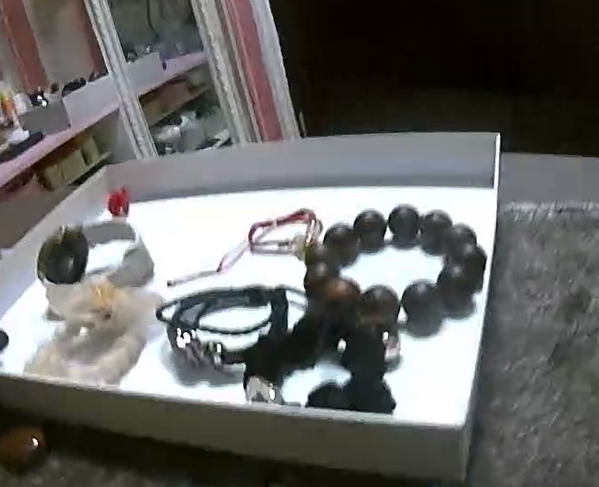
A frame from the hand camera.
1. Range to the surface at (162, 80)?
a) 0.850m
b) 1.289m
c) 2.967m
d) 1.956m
d
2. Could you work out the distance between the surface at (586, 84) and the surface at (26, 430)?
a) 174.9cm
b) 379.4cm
a
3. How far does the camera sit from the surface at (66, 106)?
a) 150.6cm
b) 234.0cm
a
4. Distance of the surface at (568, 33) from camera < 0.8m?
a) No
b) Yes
a
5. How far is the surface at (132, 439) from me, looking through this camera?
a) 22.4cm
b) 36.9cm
a
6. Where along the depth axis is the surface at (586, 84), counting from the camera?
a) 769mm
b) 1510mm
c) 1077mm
b
